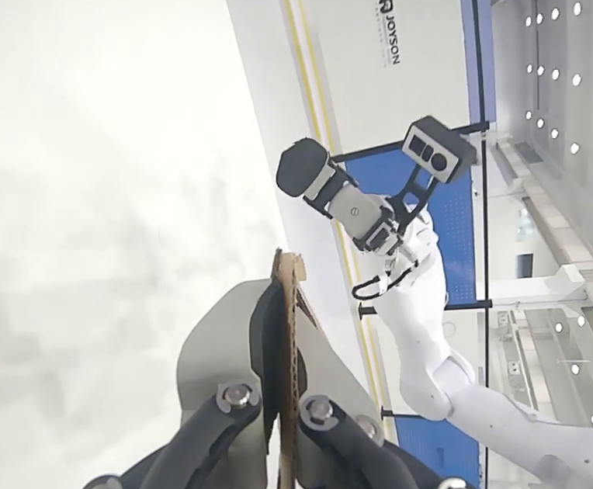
At what distance from the camera does pixel 447,12 appear?
A) 148.7 inches B) 101.6 inches
=> B) 101.6 inches
Which sits closer to the camera, pixel 508,220 or pixel 69,374, in this frame?
A) pixel 69,374 B) pixel 508,220
=> A) pixel 69,374
From where the camera sits, does pixel 499,253 lie nearer than pixel 100,325?
A) No B) Yes
=> A) No
how far between pixel 397,320 and pixel 69,374
A) 17.0 inches B) 51.3 inches C) 29.6 inches
=> A) 17.0 inches
Can you tell how far pixel 173,71 is from the camera?
A) 66.3 inches B) 35.5 inches C) 19.0 inches
=> C) 19.0 inches
depth of pixel 397,320
A) 55.3 inches B) 21.7 inches C) 13.6 inches D) 34.7 inches
=> B) 21.7 inches
